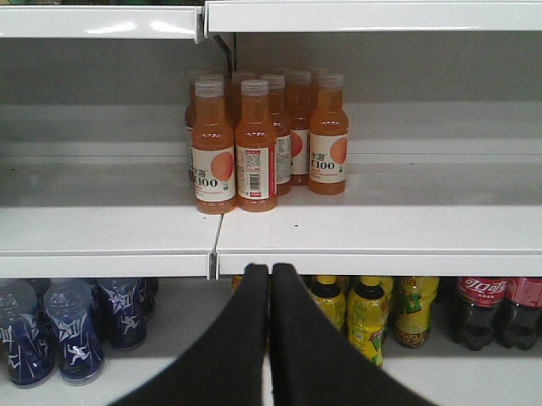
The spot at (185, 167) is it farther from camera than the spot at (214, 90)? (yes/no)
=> Yes.
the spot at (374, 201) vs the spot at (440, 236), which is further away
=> spot at (374, 201)
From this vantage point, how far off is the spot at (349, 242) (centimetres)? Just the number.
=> 56.8
